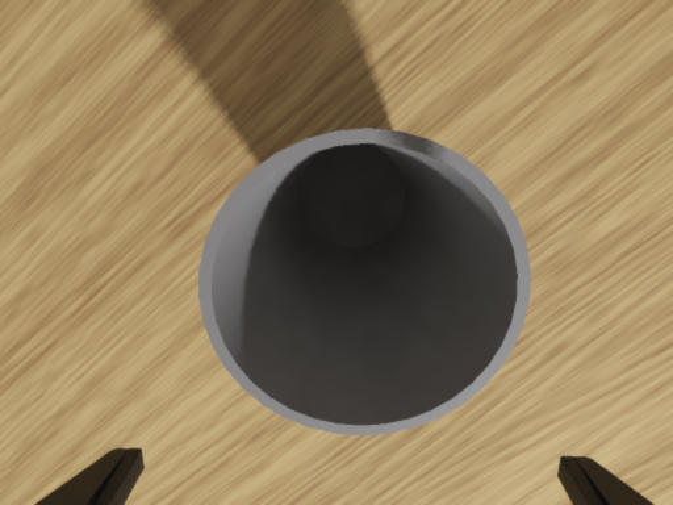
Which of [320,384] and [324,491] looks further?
[324,491]

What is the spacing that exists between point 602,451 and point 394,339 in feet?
0.613

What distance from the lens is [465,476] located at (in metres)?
0.274

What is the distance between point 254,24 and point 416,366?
14.9 centimetres

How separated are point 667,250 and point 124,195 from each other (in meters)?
0.251

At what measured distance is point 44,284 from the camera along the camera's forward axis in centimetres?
23.7

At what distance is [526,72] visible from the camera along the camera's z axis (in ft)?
0.676

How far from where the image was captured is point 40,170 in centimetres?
21.9

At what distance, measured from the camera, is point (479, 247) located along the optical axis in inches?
5.32

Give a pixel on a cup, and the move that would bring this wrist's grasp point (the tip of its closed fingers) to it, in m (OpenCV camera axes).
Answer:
(364, 282), offset (0.009, -0.023, 0.112)

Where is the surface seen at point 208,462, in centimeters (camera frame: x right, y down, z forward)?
(-7.0, 11.5, 27.1)

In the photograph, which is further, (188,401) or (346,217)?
(188,401)

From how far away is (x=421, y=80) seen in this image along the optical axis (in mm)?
207

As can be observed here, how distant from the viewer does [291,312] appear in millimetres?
160

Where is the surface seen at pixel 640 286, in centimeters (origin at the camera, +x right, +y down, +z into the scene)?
(14.6, 1.6, 23.7)

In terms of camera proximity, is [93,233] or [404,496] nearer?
[93,233]

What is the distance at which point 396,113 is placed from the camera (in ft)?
0.694

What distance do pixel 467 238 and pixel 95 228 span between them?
17.1 centimetres
